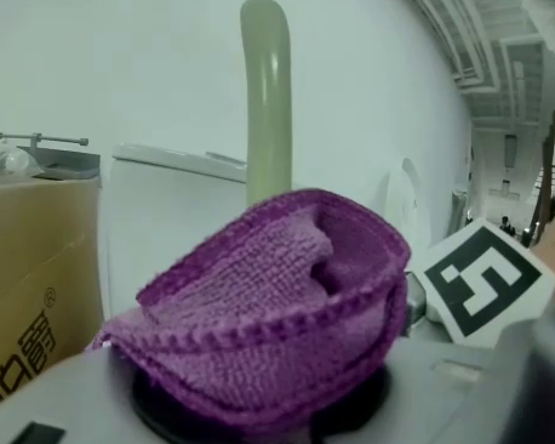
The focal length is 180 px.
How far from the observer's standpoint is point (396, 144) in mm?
805

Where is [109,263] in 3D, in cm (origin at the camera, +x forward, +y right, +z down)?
(21.7, -26.8, 6.8)

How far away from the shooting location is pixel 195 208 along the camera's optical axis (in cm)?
26.0

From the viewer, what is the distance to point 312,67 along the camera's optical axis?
0.541 meters

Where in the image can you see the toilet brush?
(265,100)

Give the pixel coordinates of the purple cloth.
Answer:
(274, 292)

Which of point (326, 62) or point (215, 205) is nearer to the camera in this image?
point (215, 205)

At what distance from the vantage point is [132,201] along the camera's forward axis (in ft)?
0.707

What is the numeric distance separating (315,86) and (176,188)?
59.9cm

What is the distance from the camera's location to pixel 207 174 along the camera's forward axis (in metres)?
0.257

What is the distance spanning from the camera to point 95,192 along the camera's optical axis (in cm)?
29.9

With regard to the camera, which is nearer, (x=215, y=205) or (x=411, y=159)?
(x=215, y=205)

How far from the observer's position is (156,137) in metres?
0.379

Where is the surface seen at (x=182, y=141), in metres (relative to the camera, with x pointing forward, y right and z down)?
(0.410, -0.240, -0.212)

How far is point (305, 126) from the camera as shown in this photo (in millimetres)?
561

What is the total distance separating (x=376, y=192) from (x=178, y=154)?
0.775 m

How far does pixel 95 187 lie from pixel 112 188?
0.204 metres

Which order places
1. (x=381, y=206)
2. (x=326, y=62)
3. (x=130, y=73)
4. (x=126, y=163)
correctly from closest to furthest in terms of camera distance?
(x=126, y=163), (x=130, y=73), (x=326, y=62), (x=381, y=206)

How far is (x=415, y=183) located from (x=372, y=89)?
1.719ft
